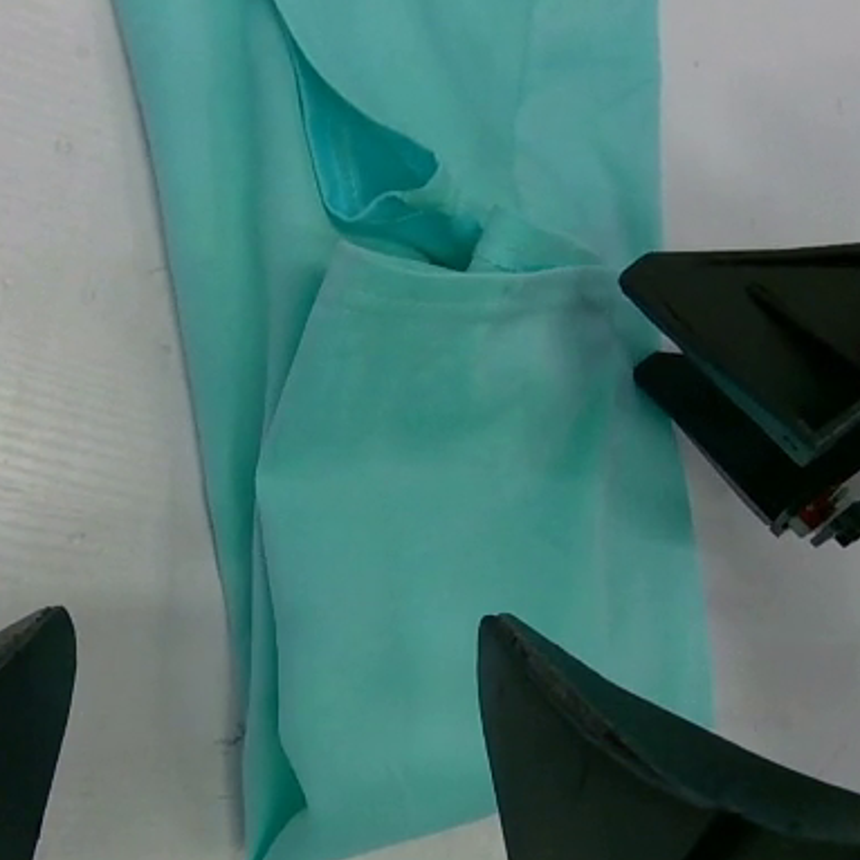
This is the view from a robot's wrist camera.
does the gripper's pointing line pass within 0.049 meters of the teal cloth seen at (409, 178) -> yes
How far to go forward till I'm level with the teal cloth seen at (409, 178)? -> 16.9 centimeters
